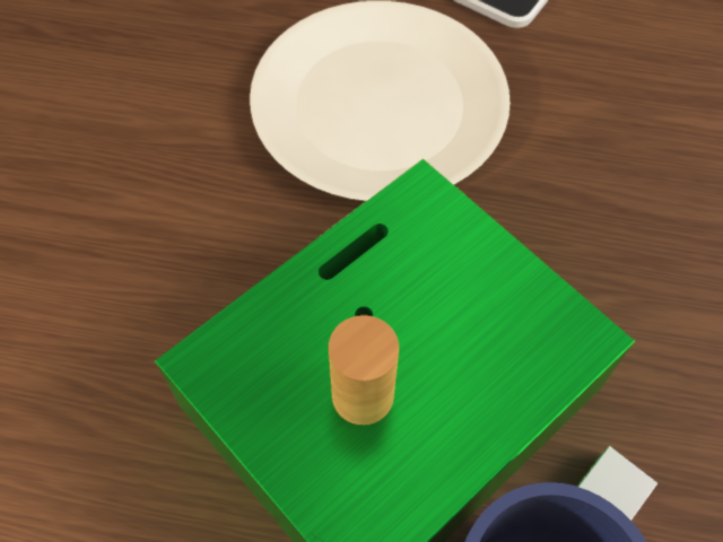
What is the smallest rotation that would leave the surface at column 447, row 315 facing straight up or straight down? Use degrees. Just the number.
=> 0
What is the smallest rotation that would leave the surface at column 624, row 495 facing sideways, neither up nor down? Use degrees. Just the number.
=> 90
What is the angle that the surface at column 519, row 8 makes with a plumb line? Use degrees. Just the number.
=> 90
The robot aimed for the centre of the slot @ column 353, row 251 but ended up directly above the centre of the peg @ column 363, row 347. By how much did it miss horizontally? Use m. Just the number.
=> 0.07
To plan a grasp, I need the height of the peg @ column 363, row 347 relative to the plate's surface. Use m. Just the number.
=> 0.05
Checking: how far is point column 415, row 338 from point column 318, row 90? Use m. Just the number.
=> 0.19
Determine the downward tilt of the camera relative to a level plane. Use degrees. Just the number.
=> 61
